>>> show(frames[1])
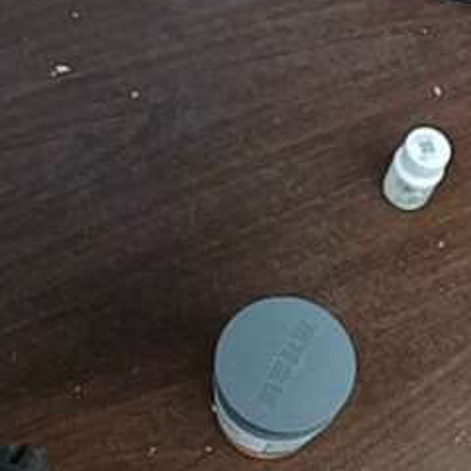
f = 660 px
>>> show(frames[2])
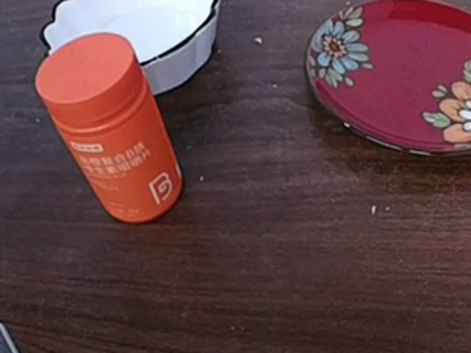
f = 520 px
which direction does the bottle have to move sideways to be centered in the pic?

right

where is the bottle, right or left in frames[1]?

right

